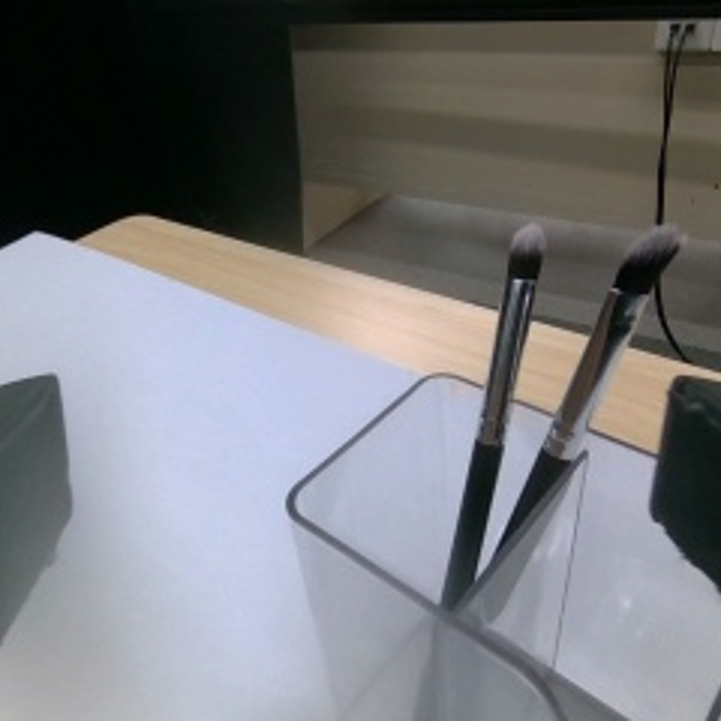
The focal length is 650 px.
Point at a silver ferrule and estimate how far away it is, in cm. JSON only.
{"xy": [623, 307], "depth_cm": 13.3}
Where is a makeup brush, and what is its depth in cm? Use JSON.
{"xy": [527, 250], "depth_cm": 14.8}
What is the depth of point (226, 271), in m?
0.509
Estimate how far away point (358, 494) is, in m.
0.162
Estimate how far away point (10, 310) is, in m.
0.456
